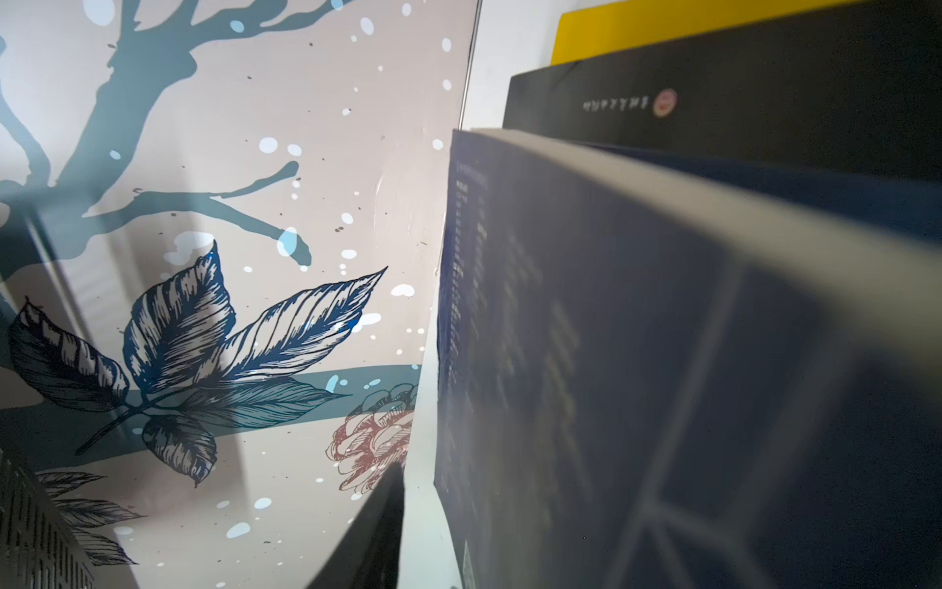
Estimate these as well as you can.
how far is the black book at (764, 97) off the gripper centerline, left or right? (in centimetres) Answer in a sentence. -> The lateral offset of the black book at (764, 97) from the gripper fingertips is 6.3 centimetres to the right.
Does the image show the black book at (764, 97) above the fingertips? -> Yes.
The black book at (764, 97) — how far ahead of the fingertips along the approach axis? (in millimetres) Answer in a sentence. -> Only counting the approach direction, the black book at (764, 97) is forward of the fingertip plane by 19 millimetres.
